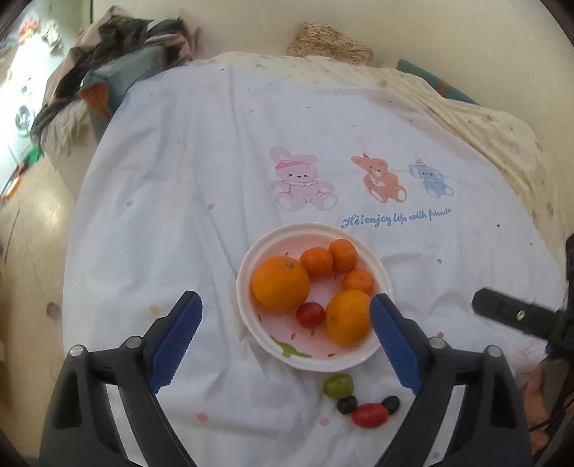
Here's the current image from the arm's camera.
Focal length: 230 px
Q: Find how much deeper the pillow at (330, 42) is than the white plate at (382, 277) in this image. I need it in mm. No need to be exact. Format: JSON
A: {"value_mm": 842}
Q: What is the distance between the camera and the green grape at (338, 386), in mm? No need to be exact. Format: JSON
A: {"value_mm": 196}
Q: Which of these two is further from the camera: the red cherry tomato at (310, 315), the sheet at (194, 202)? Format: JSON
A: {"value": "sheet"}
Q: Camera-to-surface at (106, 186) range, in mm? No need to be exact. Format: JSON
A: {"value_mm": 279}
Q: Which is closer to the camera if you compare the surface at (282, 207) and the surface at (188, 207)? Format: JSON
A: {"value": "surface at (188, 207)"}
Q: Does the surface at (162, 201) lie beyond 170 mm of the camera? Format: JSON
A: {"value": true}
